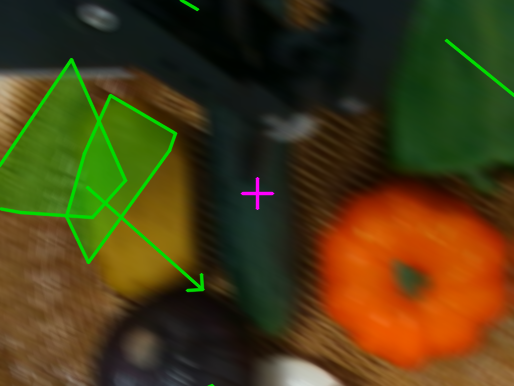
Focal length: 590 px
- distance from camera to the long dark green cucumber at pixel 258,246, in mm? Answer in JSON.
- {"result_mm": 271}
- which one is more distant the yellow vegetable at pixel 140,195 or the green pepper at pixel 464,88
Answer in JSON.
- {"result": "yellow vegetable"}
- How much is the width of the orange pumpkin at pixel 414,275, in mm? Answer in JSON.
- {"result_mm": 78}
